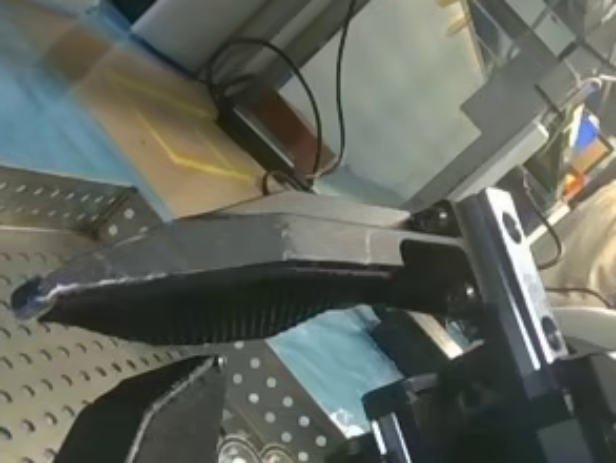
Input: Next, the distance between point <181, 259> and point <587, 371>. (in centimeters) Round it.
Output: 7
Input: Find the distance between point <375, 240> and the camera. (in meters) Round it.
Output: 0.13
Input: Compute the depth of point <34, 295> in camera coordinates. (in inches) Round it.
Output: 4
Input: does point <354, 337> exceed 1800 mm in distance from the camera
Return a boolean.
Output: false
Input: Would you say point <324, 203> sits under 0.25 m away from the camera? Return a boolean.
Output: true
